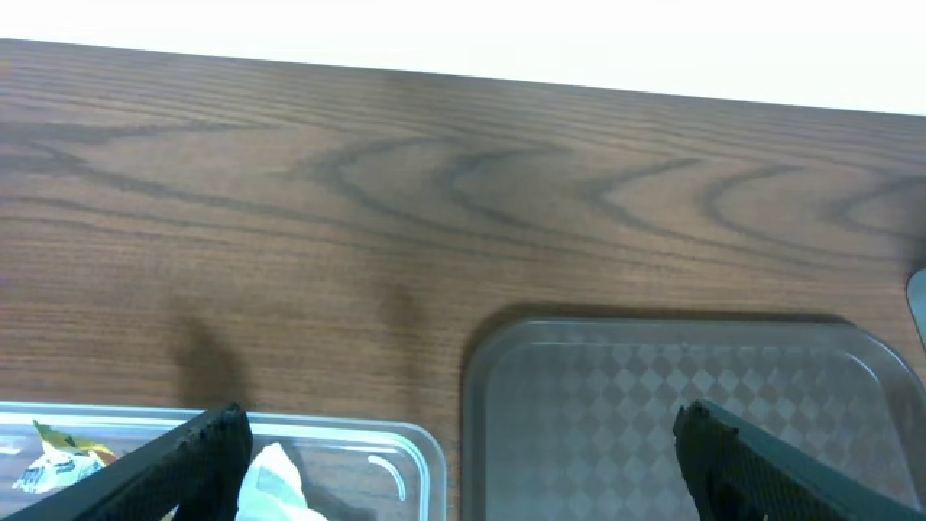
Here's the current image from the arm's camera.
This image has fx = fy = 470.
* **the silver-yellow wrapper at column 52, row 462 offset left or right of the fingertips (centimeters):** left by 22.1
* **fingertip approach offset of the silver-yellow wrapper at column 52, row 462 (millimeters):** 105
